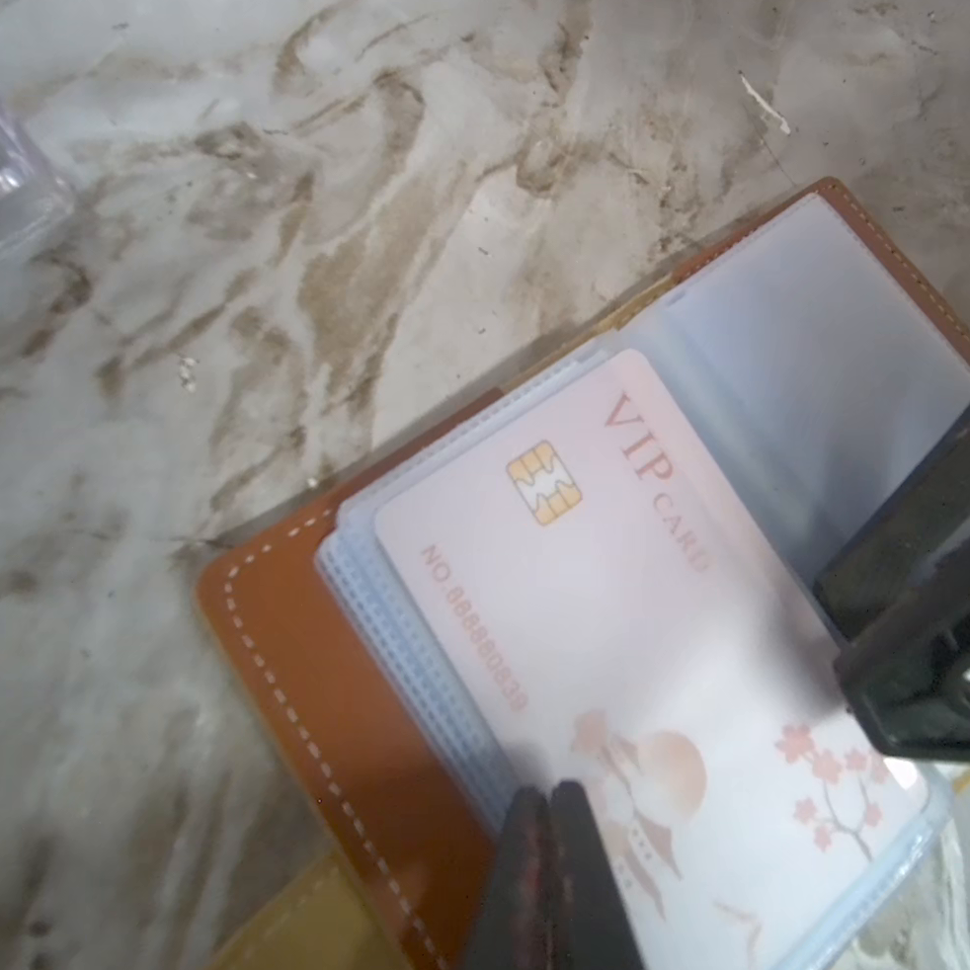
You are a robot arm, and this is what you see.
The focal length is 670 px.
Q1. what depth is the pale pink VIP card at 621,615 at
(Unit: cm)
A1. Around 10.7 cm.

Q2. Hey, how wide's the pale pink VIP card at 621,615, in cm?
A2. Around 5.4 cm.

